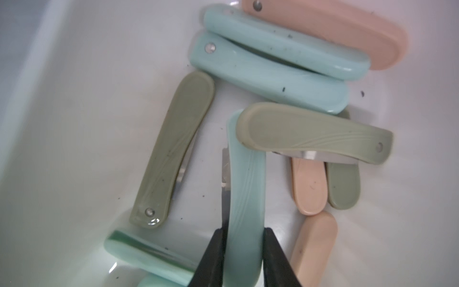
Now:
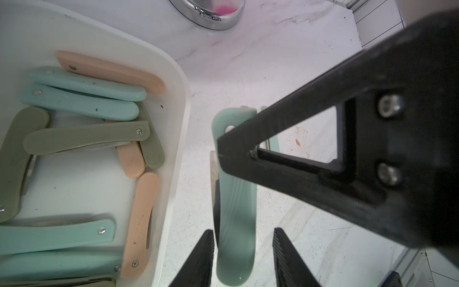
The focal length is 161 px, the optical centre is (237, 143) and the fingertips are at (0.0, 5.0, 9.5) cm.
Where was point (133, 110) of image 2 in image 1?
[343, 98]
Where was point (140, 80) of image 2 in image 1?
[368, 37]
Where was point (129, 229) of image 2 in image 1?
out of view
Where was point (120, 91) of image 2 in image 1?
[333, 57]
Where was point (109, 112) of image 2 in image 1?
[302, 97]
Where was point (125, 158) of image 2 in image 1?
[303, 181]
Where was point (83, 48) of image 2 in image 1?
out of view
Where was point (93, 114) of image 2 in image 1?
[276, 97]
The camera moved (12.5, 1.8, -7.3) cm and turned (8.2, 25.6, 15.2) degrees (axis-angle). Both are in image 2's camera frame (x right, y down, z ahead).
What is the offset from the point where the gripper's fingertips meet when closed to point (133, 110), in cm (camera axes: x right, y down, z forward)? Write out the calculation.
In image 1: (343, 98)
Lens distortion: small
With the camera's turn undone = (343, 98) rotated by (-8.2, -25.6, -15.2) degrees = (248, 114)
Disparity in x = 248 - 133 = 115 px
Pixels from centre = 248 - 237 = 11 px
Depth = (focal length * move right - pixels from centre * move ahead) / disparity = (161 * 12.5 - 11 * (-7.3)) / 115 = (2012.5 - (-80.3)) / 115 = 2092.8 / 115 = 18.2 cm
Right of the camera = (x - centre x) * depth / focal length = (133 - 237) * 18.2 / 161 = -11.8 cm
Down from the camera = (y - centre y) * depth / focal length = (110 - 143) * 18.2 / 161 = -3.7 cm
Offset = (right, down, depth) - fingertips = (-11.8, -3.7, 18.2) - (0.0, 5.0, 9.5) = (-11.8, -8.7, 8.7) cm
Would closing now pinch that exact spot? no
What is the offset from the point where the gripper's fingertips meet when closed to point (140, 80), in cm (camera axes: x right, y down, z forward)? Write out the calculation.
In image 1: (368, 37)
Lens distortion: small
With the camera's turn undone = (368, 37) rotated by (-8.2, -25.6, -15.2) degrees = (251, 67)
Disparity in x = 251 - 140 = 111 px
Pixels from centre = 251 - 237 = 14 px
Depth = (focal length * move right - pixels from centre * move ahead) / disparity = (161 * 12.5 - 14 * (-7.3)) / 111 = (2012.5 - (-102.2)) / 111 = 2114.7 / 111 = 19.1 cm
Right of the camera ~ -11.6 cm
Down from the camera ~ -7.0 cm
Offset = (right, down, depth) - fingertips = (-11.6, -7.0, 19.1) - (0.0, 5.0, 9.5) = (-11.6, -12.0, 9.6) cm
Would closing now pinch that exact spot? no
